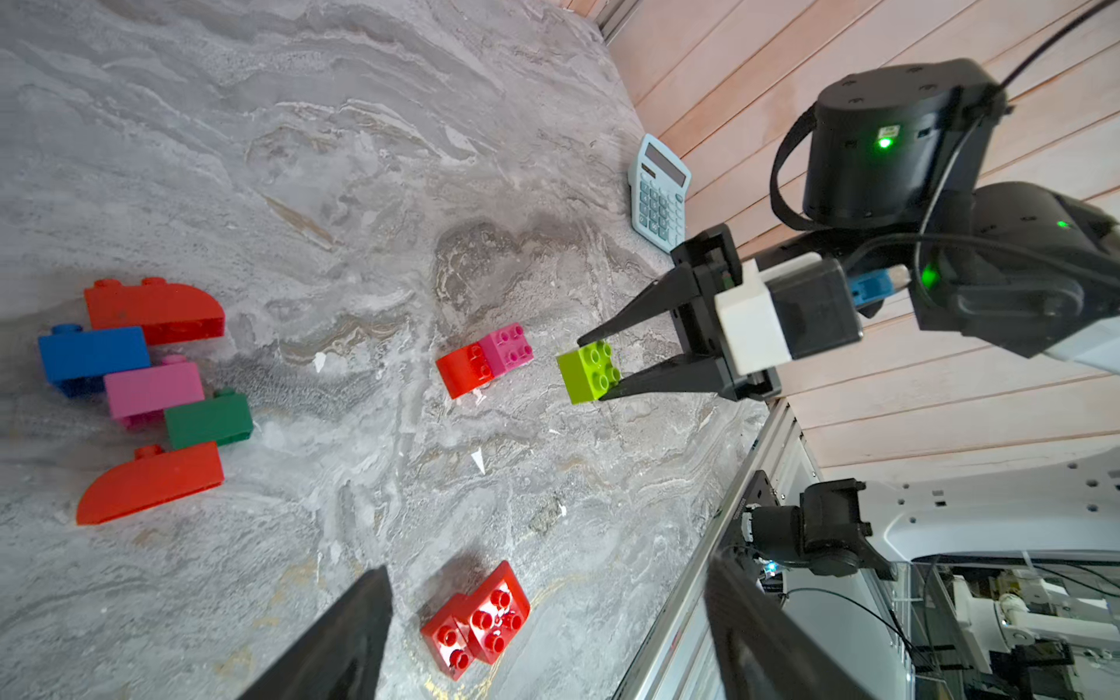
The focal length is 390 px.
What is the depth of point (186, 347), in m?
0.217
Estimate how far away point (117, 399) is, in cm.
17.4
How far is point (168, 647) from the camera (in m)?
0.183
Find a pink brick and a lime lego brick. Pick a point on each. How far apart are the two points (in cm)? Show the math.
Pink brick: pixel (149, 389), depth ≈ 18.1 cm
Lime lego brick: pixel (588, 373), depth ≈ 24.7 cm
Difference in the image plane ≈ 20.9 cm
Depth difference = 24.7 − 18.1 = 6.6 cm
Distance = √(difference in the image plane² + depth difference²) = √(20.9² + 6.6²) = 21.9 cm
